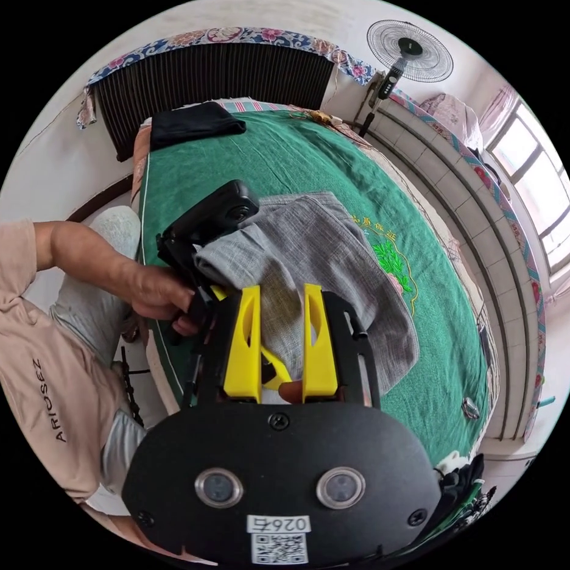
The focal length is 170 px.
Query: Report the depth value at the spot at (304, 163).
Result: Close to 487 mm.
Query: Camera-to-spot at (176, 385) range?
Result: Somewhere near 224 mm.
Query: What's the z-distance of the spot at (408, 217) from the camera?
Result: Looks like 463 mm.
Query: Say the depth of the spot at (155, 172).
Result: Roughly 377 mm from the viewpoint.
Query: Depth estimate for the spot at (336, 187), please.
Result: The spot at (336, 187) sits about 463 mm away.
